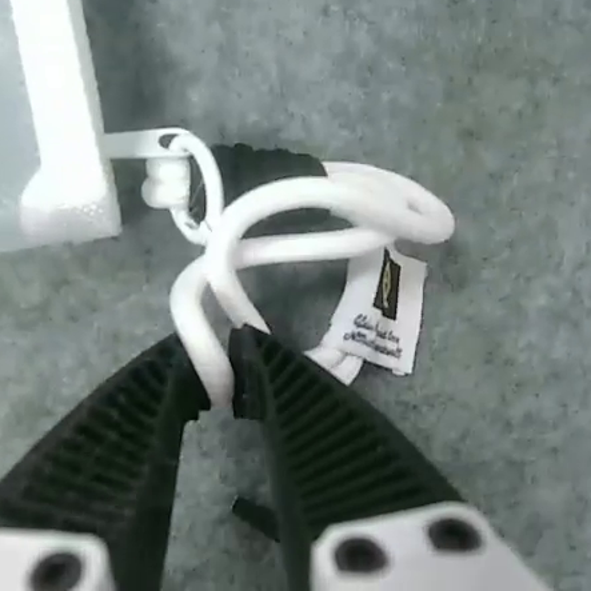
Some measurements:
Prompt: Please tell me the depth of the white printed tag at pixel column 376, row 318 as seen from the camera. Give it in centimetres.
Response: ~13.9 centimetres

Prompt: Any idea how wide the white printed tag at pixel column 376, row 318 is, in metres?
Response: ~0.020 metres

